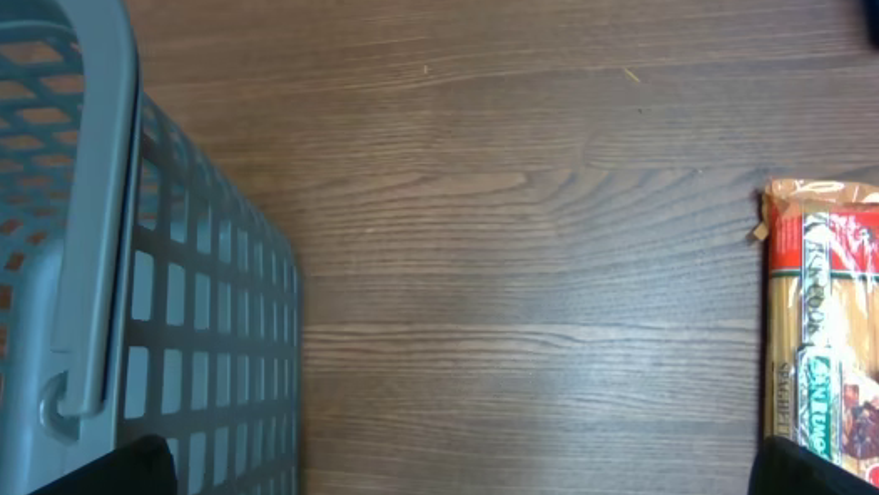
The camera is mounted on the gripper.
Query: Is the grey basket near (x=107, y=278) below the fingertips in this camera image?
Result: No.
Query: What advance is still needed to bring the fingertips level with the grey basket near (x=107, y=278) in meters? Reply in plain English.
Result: Close to 0.070 m.
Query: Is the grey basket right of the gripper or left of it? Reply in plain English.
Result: Left, judging by the image.
